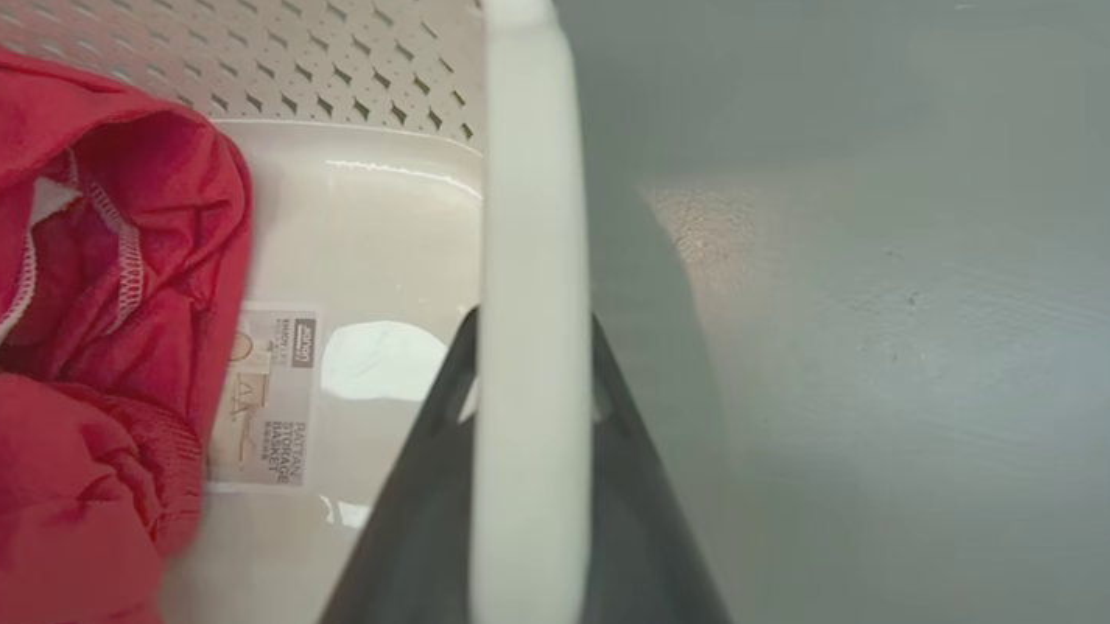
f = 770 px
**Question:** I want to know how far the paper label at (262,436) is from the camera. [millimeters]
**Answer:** 237

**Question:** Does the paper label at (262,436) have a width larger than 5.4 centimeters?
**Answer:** No

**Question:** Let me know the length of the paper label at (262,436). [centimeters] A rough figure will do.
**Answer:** 6

